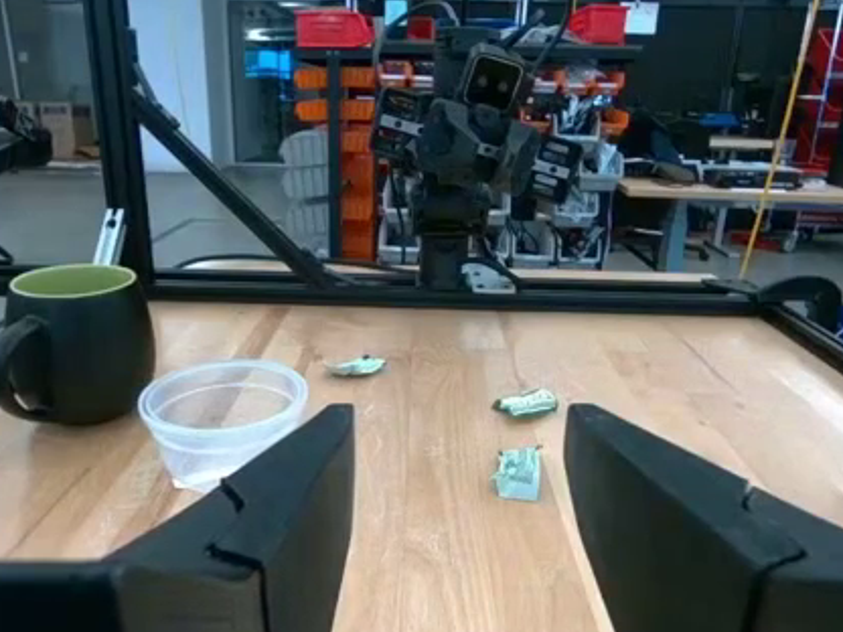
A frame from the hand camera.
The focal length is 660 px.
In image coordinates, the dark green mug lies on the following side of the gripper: left.
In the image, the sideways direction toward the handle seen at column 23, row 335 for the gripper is left.
